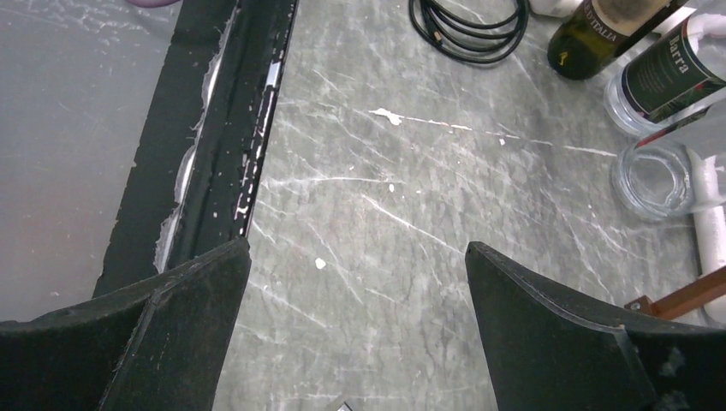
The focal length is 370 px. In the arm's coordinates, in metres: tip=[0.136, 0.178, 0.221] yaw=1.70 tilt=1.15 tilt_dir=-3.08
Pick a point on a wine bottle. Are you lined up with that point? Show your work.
Wine bottle: pixel (609, 25)
Going straight down, the gripper lands at: (333, 284)
Gap right in the picture ≈ 0.272 m
Gap up in the picture ≈ 0.254 m
Picture right, in the arm's axes = (cos(yaw), sin(yaw)) = (cos(1.70), sin(1.70)) = (-0.129, 0.992)
Picture up, in the arm's axes = (-sin(yaw), cos(yaw)) = (-0.992, -0.129)
Move = gap right × picture right + gap up × picture up = 0.272 × (-0.129, 0.992) + 0.254 × (-0.992, -0.129) = (-0.287, 0.237) m
New position = tip + move = (0.136, 0.178) + (-0.287, 0.237) = (-0.151, 0.415) m
Distance to move = √((-0.287)² + 0.237²) = 0.372 m
Lined up (within 0.02 m)? 0.372 ≥ 0.02, so no
